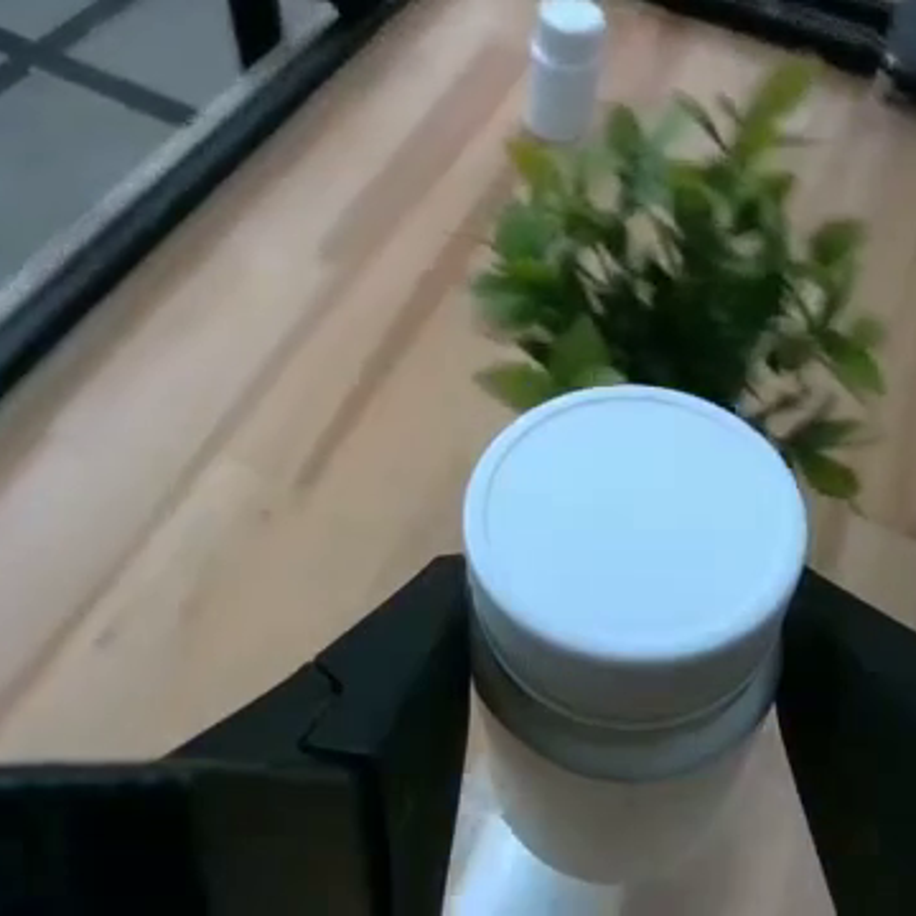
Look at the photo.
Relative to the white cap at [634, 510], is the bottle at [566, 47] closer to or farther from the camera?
Farther
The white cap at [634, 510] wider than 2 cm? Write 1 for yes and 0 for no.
1
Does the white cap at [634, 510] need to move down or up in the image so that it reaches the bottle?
Up
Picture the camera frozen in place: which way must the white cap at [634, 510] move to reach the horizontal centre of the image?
Left
